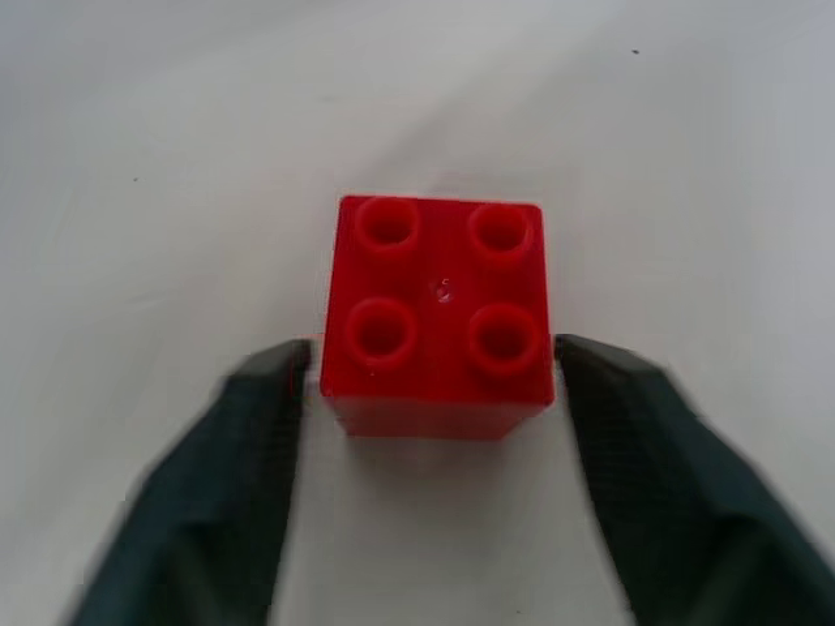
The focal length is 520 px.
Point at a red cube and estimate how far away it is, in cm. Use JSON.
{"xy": [436, 314], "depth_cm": 8.2}
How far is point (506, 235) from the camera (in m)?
0.088
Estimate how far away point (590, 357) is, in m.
0.086
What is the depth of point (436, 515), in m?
0.094
